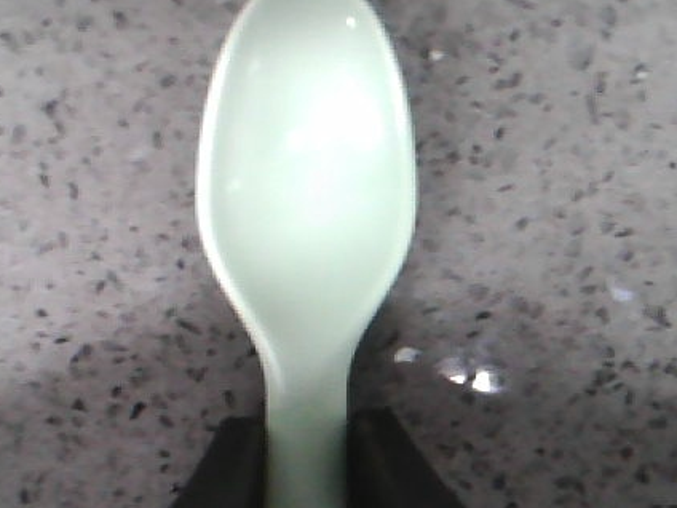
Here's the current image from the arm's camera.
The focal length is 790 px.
How far does point [130, 208] lie from the point of view of this shot? [inches] Roughly is fine. Say it as you would aloud.

five inches

What's the spatial distance between point [120, 83] and point [538, 481]? [inches] Roughly is fine. Say it as you would aloud.

four inches

How far into the scene is point [10, 254], counting from the camera? [inches] Roughly is fine. Say it as you would aloud.

five inches

Distance of point [551, 234] relative to point [205, 321]? [inches] Roughly is fine. Say it as you would aloud.

two inches

I'd like to know the distance between point [407, 104] and point [10, 254]. [inches] Roughly is fine. Say it as you would aloud.

three inches

If I'm looking through this camera, how far away is point [205, 321]? [inches] Roughly is fine. Say it as you would aloud.

five inches

is point [538, 481] closer than 11 inches to the camera
Yes or no?

yes

